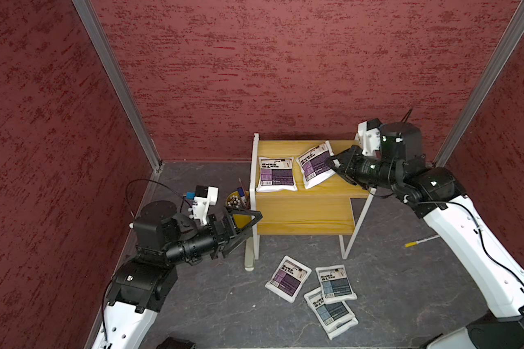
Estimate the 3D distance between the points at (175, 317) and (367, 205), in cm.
62.7
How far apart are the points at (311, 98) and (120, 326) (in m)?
0.864
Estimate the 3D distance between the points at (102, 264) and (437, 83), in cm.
122.9
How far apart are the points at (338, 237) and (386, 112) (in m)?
0.491
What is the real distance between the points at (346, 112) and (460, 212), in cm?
69.8
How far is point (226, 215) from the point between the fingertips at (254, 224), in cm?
10.1
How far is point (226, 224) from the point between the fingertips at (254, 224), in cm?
10.3
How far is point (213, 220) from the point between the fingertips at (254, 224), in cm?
10.4
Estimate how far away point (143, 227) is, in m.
0.465
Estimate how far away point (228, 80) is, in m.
0.978
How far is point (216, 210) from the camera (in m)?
1.080
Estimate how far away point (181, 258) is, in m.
0.539
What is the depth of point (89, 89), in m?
0.851
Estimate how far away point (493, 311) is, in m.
0.442
